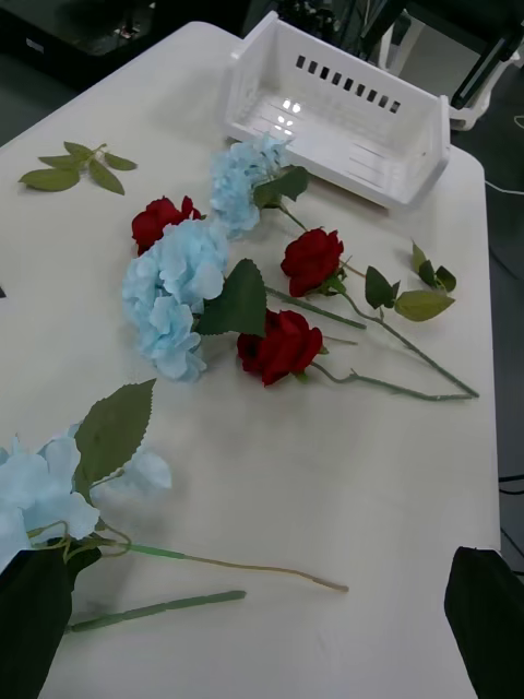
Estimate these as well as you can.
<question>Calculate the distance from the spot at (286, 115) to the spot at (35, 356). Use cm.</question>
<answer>66.6 centimeters</answer>
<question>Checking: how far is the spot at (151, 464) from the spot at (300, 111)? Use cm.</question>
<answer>74.9 centimeters</answer>
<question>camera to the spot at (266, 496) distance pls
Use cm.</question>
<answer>40.4 centimeters</answer>
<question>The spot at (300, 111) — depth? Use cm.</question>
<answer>83.5 centimeters</answer>
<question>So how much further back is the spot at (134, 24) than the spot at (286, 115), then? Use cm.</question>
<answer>128.6 centimeters</answer>
